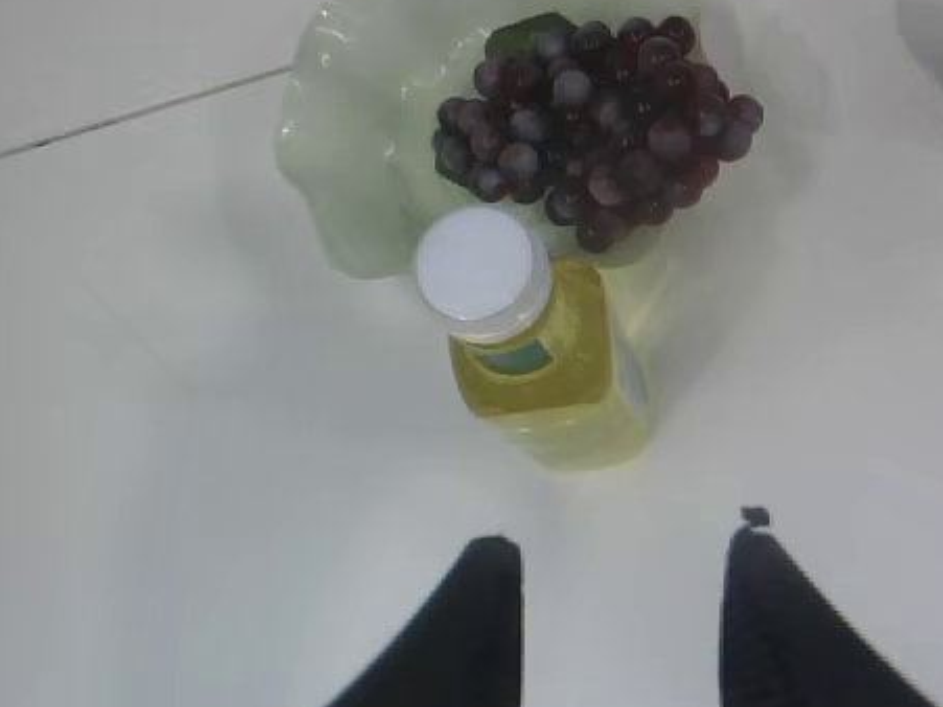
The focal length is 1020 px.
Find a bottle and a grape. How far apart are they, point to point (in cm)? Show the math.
Bottle: pixel (546, 369), depth ≈ 36.1 cm
Grape: pixel (676, 26), depth ≈ 47.4 cm
Offset in the image plane ≈ 16.3 cm
Depth offset = 47.4 - 36.1 = 11.3 cm
Straight-line distance = √(offset in the image plane² + depth offset²) = √(16.3² + 11.3²) = 19.8 cm
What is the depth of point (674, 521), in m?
0.480
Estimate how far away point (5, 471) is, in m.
0.548
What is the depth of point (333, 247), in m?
0.494
